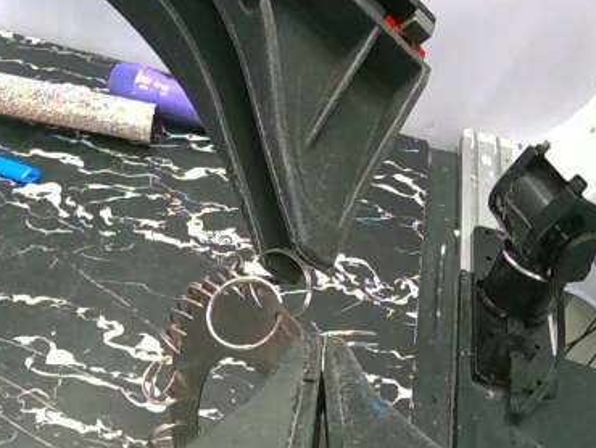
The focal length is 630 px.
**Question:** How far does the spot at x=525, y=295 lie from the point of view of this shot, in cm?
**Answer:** About 52.1 cm from the camera.

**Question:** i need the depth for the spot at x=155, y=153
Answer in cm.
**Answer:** Roughly 64.7 cm from the viewpoint.

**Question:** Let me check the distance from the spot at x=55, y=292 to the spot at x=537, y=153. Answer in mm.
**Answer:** Best guess: 384 mm.

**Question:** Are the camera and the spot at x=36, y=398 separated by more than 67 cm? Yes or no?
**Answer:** No

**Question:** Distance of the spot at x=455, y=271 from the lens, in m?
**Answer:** Around 0.595 m.

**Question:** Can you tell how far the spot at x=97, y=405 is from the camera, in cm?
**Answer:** The spot at x=97, y=405 sits about 42.2 cm away.

